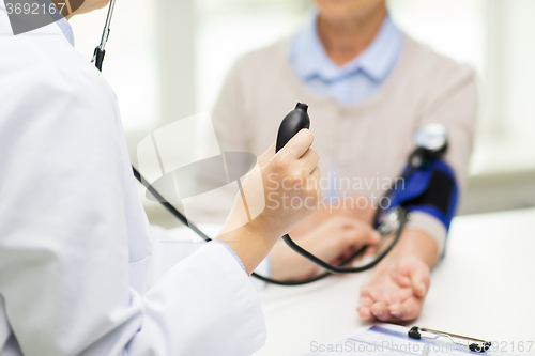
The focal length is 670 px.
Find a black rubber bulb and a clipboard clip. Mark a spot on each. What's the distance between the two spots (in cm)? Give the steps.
Black rubber bulb: pixel (292, 124), depth ≈ 74.4 cm
Clipboard clip: pixel (438, 334), depth ≈ 81.9 cm
Offset across the image ≈ 30.9 cm
Depth offset = 81.9 - 74.4 = 7.5 cm
Straight-line distance = √(offset across the image² + depth offset²) = √(30.9² + 7.5²) = 31.8 cm
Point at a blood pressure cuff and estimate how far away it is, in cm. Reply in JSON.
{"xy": [429, 191], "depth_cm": 122.5}
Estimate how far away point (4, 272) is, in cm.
59.7
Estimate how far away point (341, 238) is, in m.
1.117
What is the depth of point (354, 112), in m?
1.457
